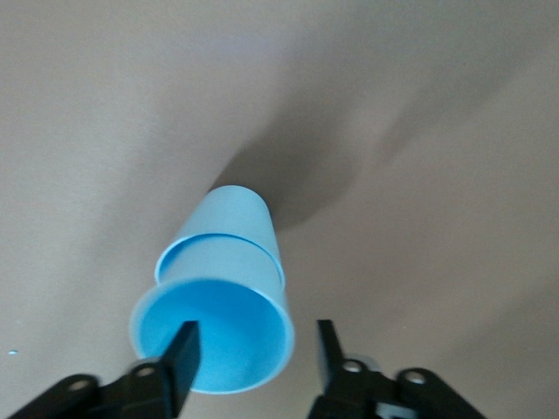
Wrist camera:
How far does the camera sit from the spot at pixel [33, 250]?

About 28.4 centimetres

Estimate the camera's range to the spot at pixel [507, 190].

About 26.4 centimetres

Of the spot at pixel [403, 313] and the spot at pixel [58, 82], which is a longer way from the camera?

The spot at pixel [403, 313]

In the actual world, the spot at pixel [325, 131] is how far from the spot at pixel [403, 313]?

About 19.9 centimetres

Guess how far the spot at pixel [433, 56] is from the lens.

About 21.7 centimetres

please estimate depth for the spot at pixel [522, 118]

About 23.7 centimetres

